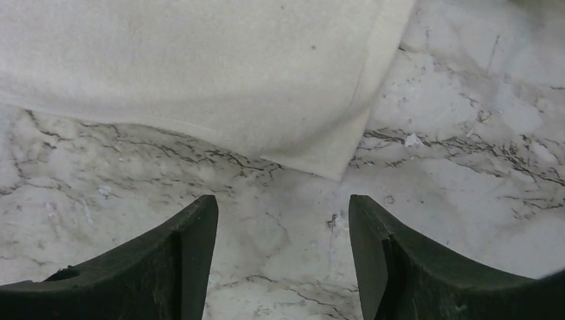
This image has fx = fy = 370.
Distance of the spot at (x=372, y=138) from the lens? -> Estimated at 21.0cm.
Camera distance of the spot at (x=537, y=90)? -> Estimated at 20.3cm.
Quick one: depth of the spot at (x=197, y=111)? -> Maybe 20.8cm.
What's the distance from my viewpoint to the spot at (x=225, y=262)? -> I'd estimate 22.7cm.
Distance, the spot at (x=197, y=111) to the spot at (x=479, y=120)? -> Around 16.0cm.
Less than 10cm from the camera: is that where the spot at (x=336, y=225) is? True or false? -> false
